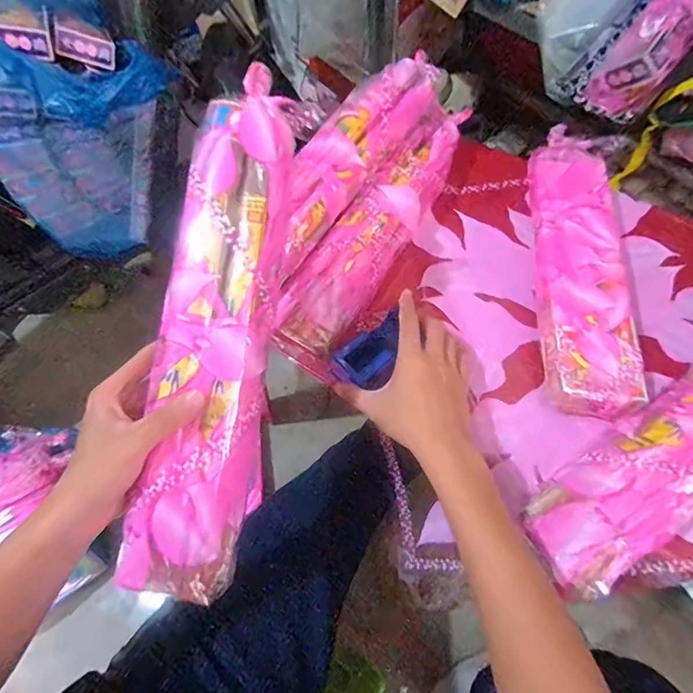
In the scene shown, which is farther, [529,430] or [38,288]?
[38,288]

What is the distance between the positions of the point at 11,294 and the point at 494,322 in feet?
2.894

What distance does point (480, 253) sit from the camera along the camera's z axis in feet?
1.903

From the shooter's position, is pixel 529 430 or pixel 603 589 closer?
pixel 603 589

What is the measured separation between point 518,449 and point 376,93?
1.485 feet

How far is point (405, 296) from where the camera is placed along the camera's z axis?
0.475 m

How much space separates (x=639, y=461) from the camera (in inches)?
15.05

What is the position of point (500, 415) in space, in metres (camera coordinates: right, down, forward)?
(0.167, 0.075, 0.470)

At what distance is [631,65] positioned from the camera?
1.844ft

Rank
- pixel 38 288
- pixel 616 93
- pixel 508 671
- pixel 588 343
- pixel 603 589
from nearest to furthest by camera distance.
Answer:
pixel 508 671
pixel 603 589
pixel 588 343
pixel 616 93
pixel 38 288

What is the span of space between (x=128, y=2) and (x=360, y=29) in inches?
23.15

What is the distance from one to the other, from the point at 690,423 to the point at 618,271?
6.98 inches

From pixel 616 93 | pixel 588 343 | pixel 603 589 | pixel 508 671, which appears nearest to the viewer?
pixel 508 671

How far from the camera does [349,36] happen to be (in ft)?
3.761

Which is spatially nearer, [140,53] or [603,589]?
[603,589]

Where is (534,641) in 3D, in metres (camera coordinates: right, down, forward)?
(0.128, 0.201, 0.295)

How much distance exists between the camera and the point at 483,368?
0.499 m

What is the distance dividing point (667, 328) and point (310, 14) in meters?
1.282

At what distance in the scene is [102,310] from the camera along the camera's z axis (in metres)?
1.155

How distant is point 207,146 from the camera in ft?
1.090

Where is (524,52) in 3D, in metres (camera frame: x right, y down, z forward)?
(0.448, -0.738, 1.084)

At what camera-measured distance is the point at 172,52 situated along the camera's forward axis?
88.1 cm

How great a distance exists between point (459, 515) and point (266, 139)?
337mm
